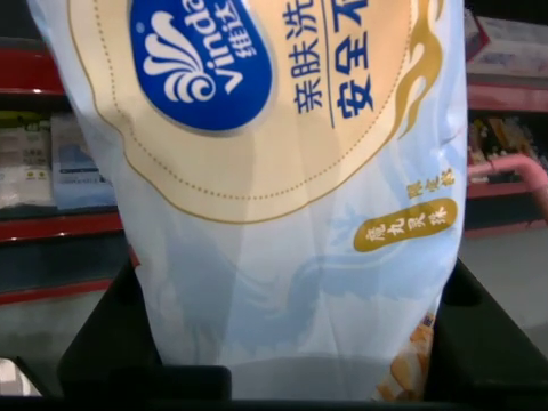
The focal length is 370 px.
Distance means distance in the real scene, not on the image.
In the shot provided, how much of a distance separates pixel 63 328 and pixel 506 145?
4.867 feet

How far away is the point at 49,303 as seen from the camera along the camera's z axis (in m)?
0.988

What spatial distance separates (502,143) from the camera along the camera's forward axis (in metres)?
1.280

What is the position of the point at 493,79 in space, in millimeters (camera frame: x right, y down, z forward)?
(322, -186, 569)

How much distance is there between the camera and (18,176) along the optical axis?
0.636 meters

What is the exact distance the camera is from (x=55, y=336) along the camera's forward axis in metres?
0.975

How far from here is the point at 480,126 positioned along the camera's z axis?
1.259m

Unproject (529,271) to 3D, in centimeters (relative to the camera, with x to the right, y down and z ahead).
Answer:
(110.8, 28.8, 169.1)

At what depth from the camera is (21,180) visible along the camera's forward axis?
2.083 ft

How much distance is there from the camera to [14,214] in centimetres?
62.5

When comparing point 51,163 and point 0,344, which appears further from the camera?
point 0,344

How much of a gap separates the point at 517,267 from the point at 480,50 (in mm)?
1480

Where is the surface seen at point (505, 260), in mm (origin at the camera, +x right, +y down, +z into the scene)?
(986, 239, 1657)

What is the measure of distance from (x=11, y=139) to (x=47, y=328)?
573 mm

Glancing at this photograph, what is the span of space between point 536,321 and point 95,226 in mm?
1775

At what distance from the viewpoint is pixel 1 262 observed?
91.9 centimetres

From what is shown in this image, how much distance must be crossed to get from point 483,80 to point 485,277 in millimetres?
1274

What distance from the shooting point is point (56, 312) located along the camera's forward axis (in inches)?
38.93

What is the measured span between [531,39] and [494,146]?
793 mm
